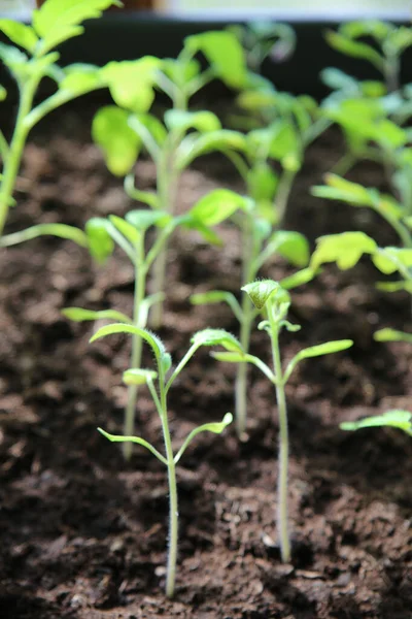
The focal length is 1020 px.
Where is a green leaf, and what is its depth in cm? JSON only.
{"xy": [133, 331], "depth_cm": 24.6}
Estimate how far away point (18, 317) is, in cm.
36.5
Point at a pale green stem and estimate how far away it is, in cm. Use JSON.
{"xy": [282, 445], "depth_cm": 27.9}
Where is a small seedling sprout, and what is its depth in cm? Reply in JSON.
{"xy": [278, 377], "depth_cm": 27.0}
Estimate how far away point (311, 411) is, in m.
0.34
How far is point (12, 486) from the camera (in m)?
0.30
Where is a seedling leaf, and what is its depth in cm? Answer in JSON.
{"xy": [134, 441], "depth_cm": 25.6}
